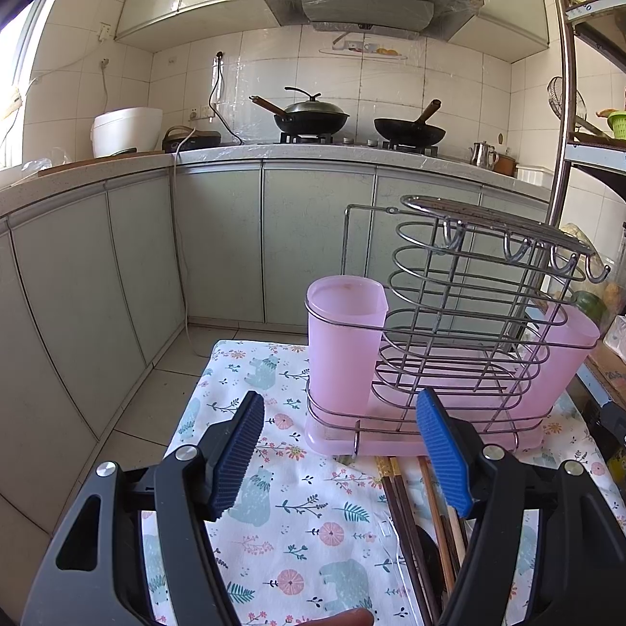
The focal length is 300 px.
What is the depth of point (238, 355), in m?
0.385
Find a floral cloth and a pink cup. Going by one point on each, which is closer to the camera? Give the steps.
Floral cloth: pixel (305, 544), depth ~ 19.2 cm
Pink cup: pixel (343, 353), depth ~ 21.4 cm
Depths: 19.2 < 21.4
Answer: floral cloth
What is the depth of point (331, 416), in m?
0.260
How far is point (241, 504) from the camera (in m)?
0.216
